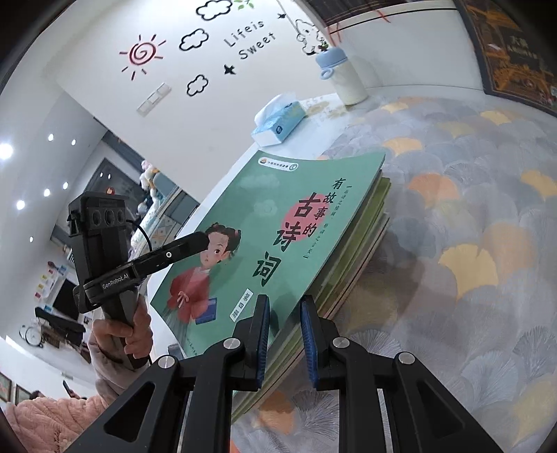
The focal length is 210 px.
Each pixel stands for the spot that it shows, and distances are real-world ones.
The distance separating the spot at (161, 141) and the spot at (245, 273) is roughly 1404 mm.
The distance separating the spot at (136, 172) and the spot at (221, 162) is roughly 3624 mm.
The distance separating the spot at (350, 352) and the spot at (180, 222) is roughly 1653 mm.
Measured from the camera, the spot at (161, 141) sits behind the spot at (245, 273) by 954 mm.
Depth comparison of the spot at (136, 172) and the spot at (221, 162): the farther is the spot at (136, 172).
The distance between the lens and the spot at (180, 222) is 1504 mm.
Relative to the camera, the spot at (350, 352) sits at a depth of 71 mm.
The distance between the lens and the spot at (222, 72) is 1098 mm.
